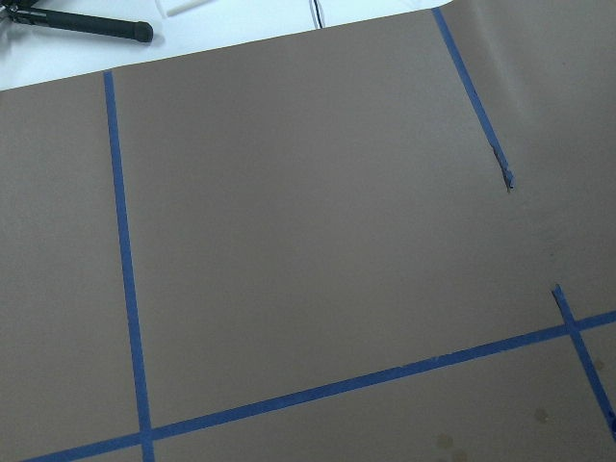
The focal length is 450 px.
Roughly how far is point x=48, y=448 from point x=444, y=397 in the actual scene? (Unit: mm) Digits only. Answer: 352
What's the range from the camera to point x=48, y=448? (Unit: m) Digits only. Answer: 0.389
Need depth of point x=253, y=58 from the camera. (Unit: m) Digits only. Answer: 0.522
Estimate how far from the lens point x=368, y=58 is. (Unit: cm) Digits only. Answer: 52.2
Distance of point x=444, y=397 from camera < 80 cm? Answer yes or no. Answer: yes
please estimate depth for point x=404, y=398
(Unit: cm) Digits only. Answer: 40.2
